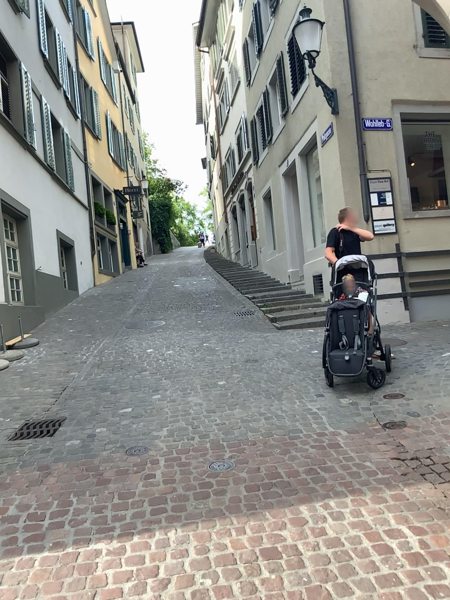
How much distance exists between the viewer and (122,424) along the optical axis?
13.8 ft

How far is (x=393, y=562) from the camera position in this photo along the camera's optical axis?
2.21m

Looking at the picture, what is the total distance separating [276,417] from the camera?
4117 mm

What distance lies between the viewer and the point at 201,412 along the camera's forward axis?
432 cm

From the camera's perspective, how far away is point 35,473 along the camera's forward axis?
3312 millimetres

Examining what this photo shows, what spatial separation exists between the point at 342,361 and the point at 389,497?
2.00 m

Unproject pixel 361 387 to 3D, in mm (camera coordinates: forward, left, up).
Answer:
(4691, -1287, -876)

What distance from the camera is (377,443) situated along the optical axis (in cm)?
355

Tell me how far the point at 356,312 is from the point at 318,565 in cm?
301

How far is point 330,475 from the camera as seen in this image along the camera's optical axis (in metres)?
3.08

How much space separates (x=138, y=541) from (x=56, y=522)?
53 cm

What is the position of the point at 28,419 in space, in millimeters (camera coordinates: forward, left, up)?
(4559, 1787, -1151)

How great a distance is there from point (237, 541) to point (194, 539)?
0.21m

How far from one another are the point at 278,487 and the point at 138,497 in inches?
32.8

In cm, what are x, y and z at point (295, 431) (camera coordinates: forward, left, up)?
(384, -55, -106)

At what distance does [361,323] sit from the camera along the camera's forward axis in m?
4.95

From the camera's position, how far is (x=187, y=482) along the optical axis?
308cm
